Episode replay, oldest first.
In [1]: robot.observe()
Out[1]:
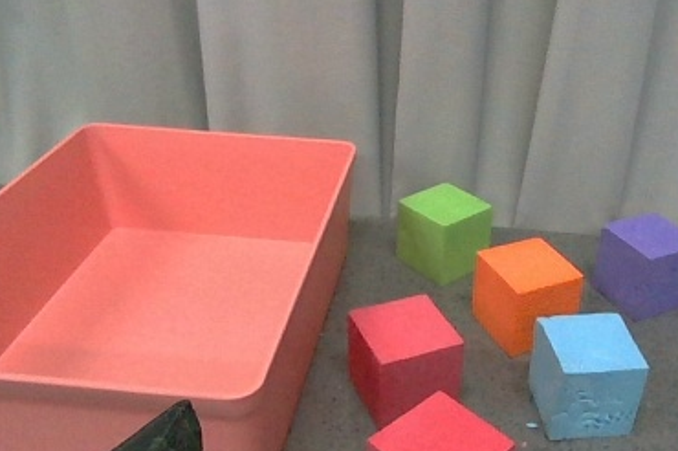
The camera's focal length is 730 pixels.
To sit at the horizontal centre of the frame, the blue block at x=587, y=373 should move left.
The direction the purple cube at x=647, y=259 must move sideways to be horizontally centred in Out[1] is left.
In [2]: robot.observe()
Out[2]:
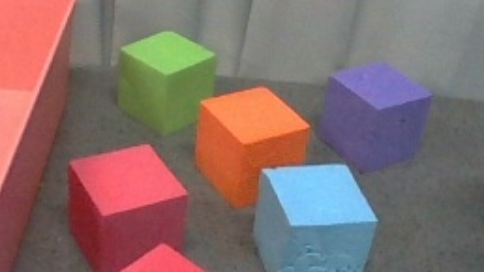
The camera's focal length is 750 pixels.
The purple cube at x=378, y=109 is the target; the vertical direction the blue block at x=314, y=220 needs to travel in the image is up.
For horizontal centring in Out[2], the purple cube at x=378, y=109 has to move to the left.
